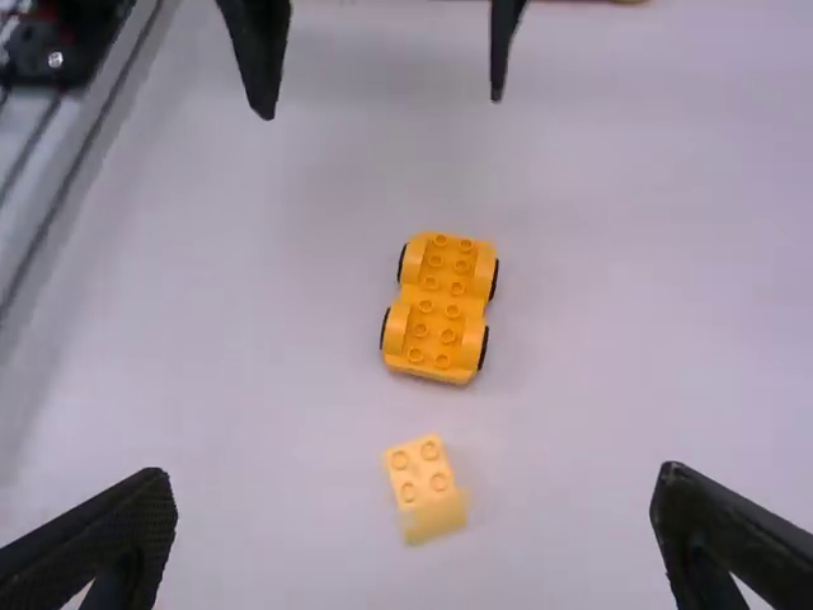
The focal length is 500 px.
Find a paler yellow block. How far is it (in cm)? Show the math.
Pixel: (433, 505)
Edges: (407, 442), (441, 532)
Apparent size = sqrt((441 - 407)^2 + (532 - 442)^2) = 96 px
Physical size: about 4.9 cm
Distance from the camera = focal length * physical size / apparent size = 500 * 4.9 / 96 = 25.5 cm
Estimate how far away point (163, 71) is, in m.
0.428
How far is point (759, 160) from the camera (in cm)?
37.4
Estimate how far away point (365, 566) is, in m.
0.253
